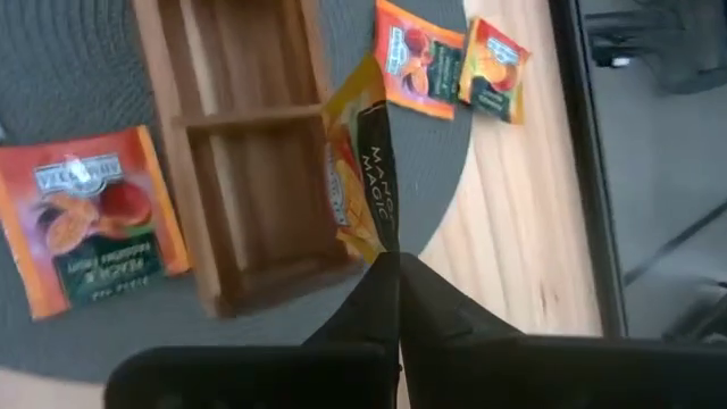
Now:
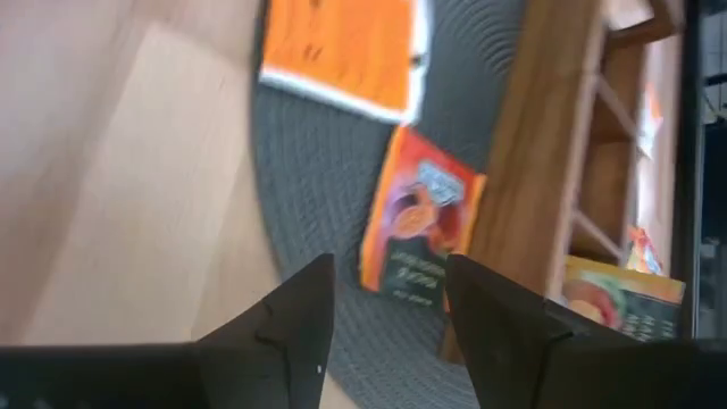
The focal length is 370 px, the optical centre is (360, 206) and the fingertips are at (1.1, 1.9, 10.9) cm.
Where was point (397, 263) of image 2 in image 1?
[78, 274]
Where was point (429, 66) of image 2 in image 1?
out of view
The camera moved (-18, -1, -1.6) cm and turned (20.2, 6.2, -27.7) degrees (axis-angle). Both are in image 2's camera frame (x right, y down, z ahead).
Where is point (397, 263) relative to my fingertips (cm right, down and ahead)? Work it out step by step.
In image 1: (78, 274)
Lens distortion: small
Corrected for the turn = (78, 274) rotated by (-20.2, -6.2, 27.7) degrees = (-45, 248)
Parallax in x = -45 - 397 = -442 px
Pixels from centre = -45 - 360 = -405 px
Depth = (focal length * move right - pixels from centre * move ahead) / parallax = (370 * (-18) - (-405) * (-1.6)) / (-442) = (-6660 - 648) / (-442) = -7308 / (-442) = 16.5 cm
Right of the camera = (x - centre x) * depth / focal length = (397 - 360) * 16.5 / 370 = 1.6 cm
Down from the camera = (y - centre y) * depth / focal length = (263 - 206) * 16.5 / 370 = 2.5 cm
From the fingertips = (right, down, depth) - fingertips = (1.6, 2.5, 16.5) - (1.1, 1.9, 10.9) = (0.5, 0.6, 5.6) cm
If I closed now, would that point be between the fingertips? no
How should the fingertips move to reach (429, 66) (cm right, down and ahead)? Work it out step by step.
In image 1: out of view, so can't triangulate
Depth by eye ~ 18.4 cm
Right of the camera = (x - centre x) * depth / focal length = (429 - 360) * 18.4 / 370 = 3.4 cm
Down from the camera = (y - centre y) * depth / focal length = (66 - 206) * 18.4 / 370 = -7.0 cm
From the fingertips = (right, down, depth) - fingertips = (3.4, -7.0, 18.4) - (1.1, 1.9, 10.9) = (2.3, -8.9, 7.5) cm
If I closed now, would that point be between the fingertips? no
